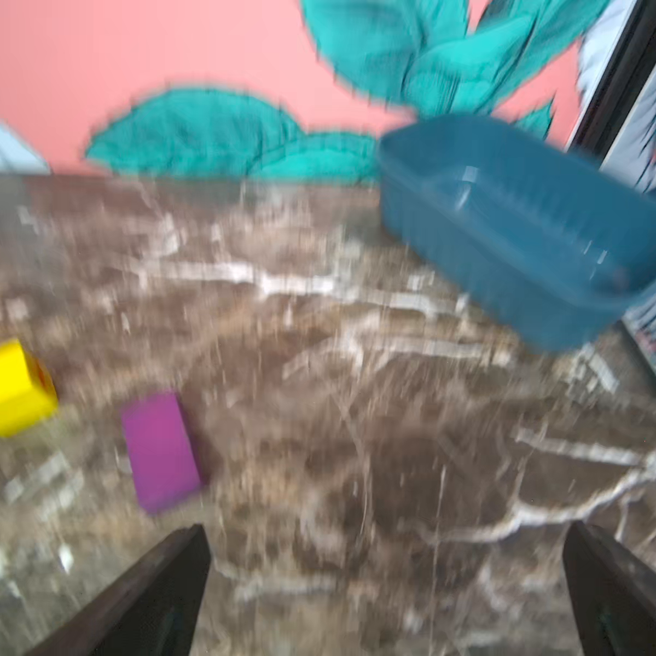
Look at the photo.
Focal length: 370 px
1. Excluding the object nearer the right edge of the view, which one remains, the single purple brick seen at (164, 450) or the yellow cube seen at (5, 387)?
the yellow cube
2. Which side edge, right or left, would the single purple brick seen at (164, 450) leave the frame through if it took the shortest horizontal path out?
left
